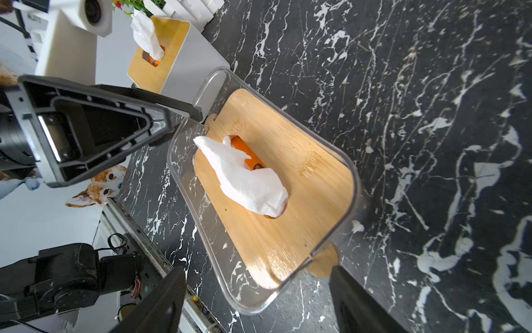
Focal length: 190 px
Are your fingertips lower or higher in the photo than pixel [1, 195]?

lower

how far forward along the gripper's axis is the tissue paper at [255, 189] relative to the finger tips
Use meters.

0.060 meters

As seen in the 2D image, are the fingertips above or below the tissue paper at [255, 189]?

below

